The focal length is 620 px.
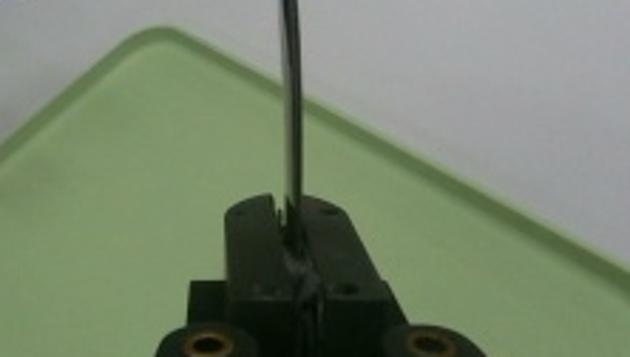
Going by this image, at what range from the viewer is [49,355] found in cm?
30.8

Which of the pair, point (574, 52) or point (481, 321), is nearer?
point (481, 321)

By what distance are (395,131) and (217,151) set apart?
4.09 inches

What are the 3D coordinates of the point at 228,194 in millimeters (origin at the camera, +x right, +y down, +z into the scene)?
(-50, 9, 347)

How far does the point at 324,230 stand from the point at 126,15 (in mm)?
431

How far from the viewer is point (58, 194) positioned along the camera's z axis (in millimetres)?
377

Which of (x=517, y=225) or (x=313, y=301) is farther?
(x=517, y=225)

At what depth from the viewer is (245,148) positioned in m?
0.364

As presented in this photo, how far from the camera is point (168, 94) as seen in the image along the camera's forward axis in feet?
1.340

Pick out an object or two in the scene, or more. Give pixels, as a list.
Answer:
- handle (290,86)

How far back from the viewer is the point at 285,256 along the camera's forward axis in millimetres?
93

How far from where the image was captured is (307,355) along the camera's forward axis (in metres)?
0.081

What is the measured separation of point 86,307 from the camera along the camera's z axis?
0.321 m

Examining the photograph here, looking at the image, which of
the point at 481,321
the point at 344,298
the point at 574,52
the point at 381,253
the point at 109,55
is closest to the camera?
the point at 344,298

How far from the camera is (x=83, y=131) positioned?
0.408m

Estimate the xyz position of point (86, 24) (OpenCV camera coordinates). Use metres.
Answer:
(-0.185, -0.126, 0.486)

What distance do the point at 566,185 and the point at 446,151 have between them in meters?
0.058

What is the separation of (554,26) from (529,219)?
0.138 meters
